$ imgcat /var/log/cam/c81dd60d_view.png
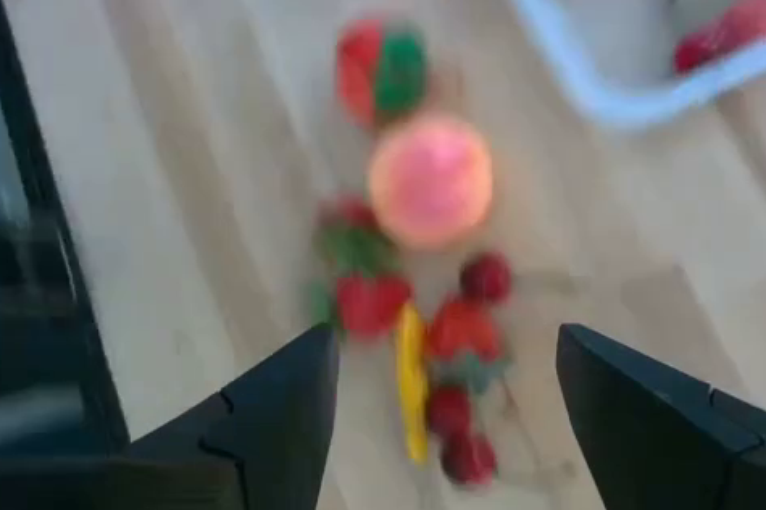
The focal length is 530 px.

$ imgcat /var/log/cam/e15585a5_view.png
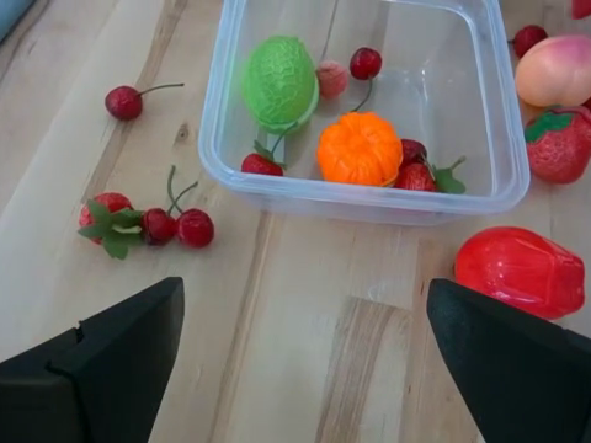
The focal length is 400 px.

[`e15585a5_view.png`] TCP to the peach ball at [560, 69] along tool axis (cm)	19
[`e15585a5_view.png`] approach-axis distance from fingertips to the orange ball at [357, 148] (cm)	14
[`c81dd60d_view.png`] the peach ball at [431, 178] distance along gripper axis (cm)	11
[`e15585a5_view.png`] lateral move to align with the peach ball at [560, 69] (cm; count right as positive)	19
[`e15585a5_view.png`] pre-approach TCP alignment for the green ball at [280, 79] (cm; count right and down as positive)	(-1, -6)
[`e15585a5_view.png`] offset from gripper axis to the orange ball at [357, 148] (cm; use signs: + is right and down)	(4, -2)
